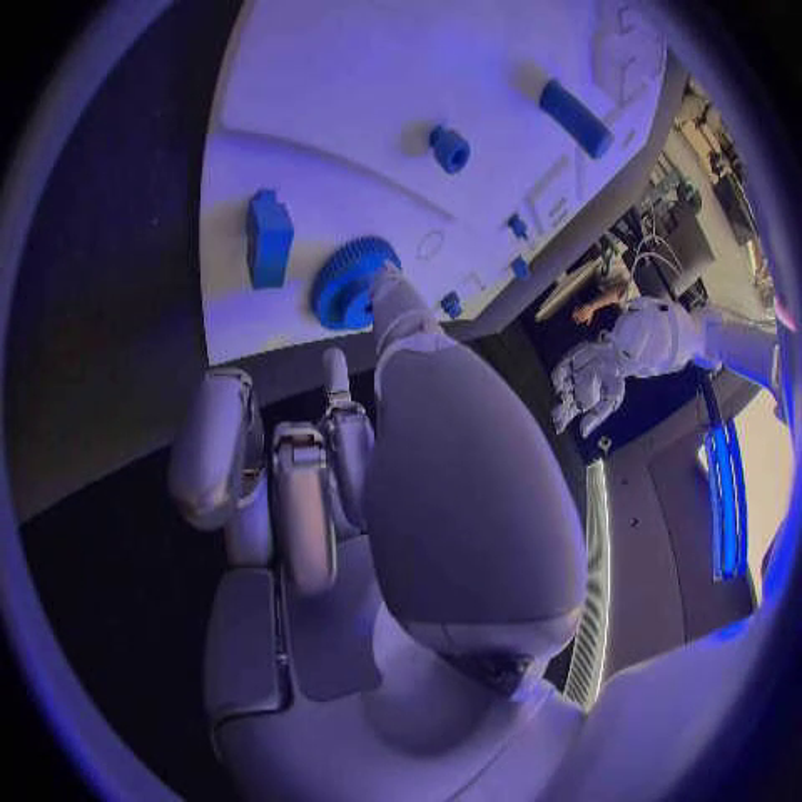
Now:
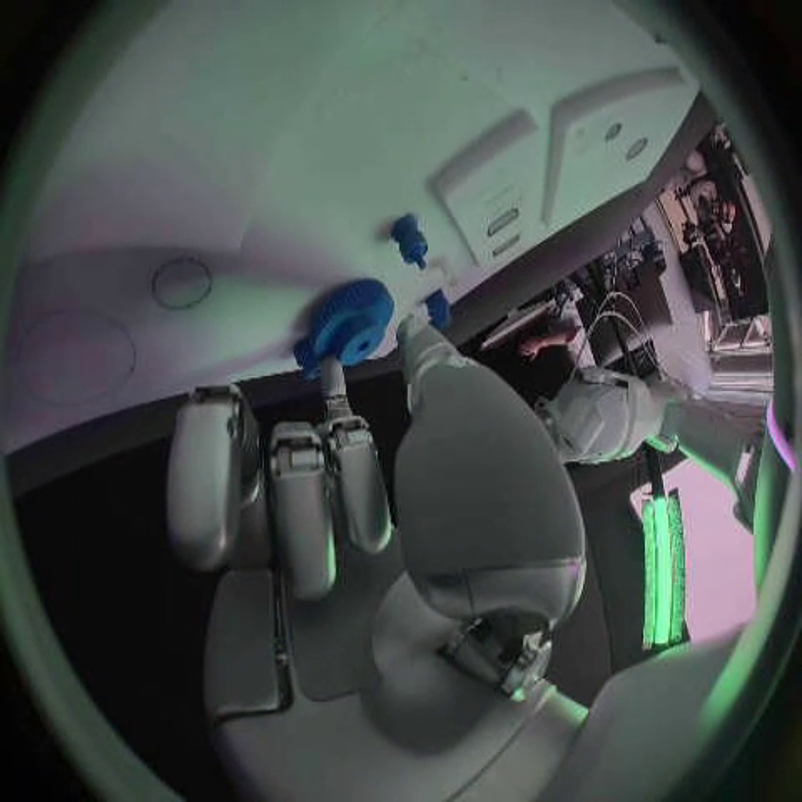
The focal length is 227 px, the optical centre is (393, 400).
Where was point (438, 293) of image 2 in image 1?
[520, 256]
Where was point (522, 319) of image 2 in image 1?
[573, 283]
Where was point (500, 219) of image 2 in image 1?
[555, 207]
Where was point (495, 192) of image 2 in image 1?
[554, 194]
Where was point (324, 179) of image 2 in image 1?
[496, 201]
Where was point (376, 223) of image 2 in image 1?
[504, 218]
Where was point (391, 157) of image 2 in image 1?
[516, 190]
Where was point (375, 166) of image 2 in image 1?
[511, 194]
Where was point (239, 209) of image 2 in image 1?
[468, 211]
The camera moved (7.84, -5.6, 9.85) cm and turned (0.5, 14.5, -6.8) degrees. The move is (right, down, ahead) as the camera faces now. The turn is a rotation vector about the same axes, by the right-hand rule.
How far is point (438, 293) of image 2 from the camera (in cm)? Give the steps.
Match in image 1: (520, 256)
Lens distortion: too large to triangulate
Depth ≈ 19.9 cm
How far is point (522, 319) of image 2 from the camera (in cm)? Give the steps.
Match in image 1: (573, 283)
Lens distortion: too large to triangulate
Depth ≈ 128.3 cm
